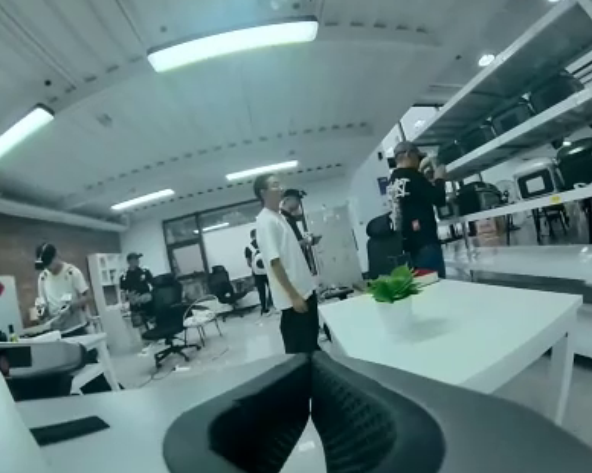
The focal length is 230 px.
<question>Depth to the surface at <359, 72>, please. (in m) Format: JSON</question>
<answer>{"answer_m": 2.54}</answer>
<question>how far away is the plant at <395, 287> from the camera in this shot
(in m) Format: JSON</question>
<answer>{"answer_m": 0.60}</answer>
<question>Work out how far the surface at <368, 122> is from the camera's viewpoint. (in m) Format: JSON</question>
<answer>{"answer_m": 3.94}</answer>
